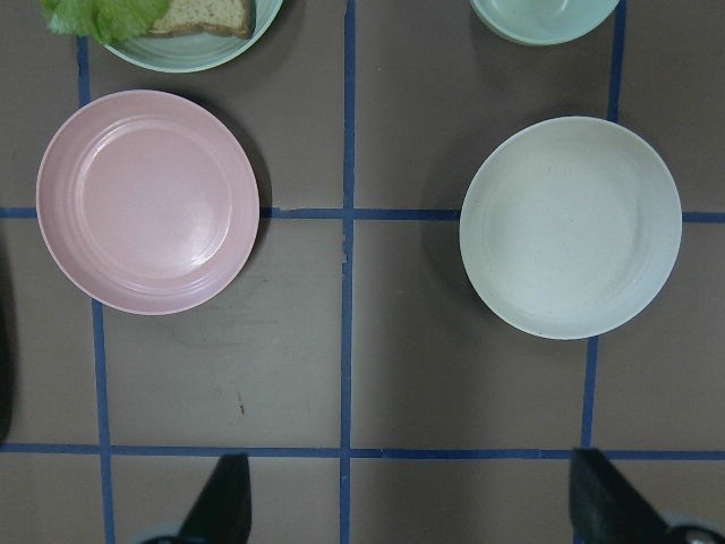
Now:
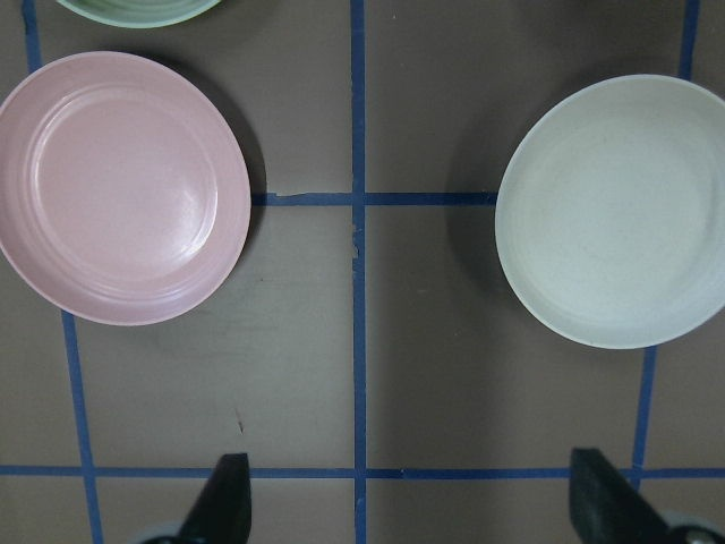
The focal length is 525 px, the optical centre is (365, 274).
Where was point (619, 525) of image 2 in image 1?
on the gripper
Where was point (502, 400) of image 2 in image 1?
[468, 388]
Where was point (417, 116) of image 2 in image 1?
[397, 146]
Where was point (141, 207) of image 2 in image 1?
[166, 217]
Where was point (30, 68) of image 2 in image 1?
[80, 102]
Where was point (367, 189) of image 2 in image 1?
[355, 206]
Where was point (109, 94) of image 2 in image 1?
[145, 124]
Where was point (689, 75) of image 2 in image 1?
[616, 118]
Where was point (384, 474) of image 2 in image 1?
[366, 453]
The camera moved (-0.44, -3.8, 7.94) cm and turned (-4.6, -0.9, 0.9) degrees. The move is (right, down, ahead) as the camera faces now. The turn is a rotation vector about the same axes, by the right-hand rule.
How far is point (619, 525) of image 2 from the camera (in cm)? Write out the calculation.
Match in image 1: it moves with the camera, so can't triangulate
Estimated depth ≈ 11.9 cm
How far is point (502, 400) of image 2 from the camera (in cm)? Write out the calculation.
Match in image 1: (468, 388)
Lens distortion: small
Without the rotation = (468, 388) rotated by (4.6, 0.9, -0.9) degrees = (477, 343)
Parallax in y = 343 − 400 = -57 px
Pixels from centre = 343 − 274 = 69 px
Depth = (focal length × move down − pixels from centre × move ahead) / parallax = (525 × (-3.8) − 69 × 7.94) / (-57) = (-1995 − 547.86) / (-57) = -2542.86 / (-57) = 44.6 cm
